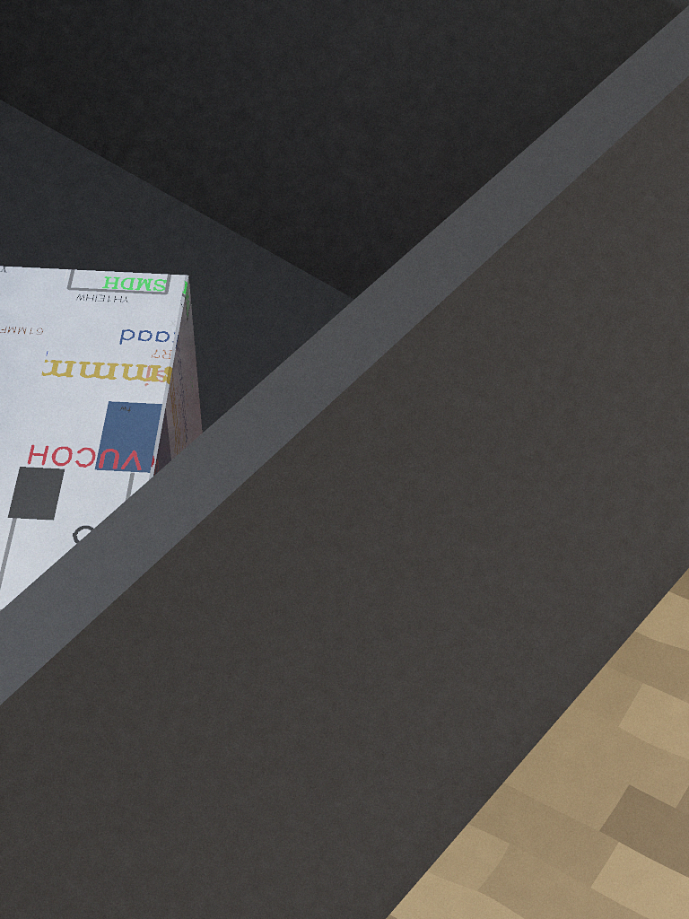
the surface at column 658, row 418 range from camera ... 484 mm.
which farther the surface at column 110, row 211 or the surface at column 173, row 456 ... The surface at column 110, row 211.
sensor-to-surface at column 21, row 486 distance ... 479 mm.
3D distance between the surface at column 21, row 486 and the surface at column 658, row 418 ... 161 mm.
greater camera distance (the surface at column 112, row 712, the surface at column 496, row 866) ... The surface at column 496, row 866.
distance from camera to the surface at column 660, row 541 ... 543 mm.
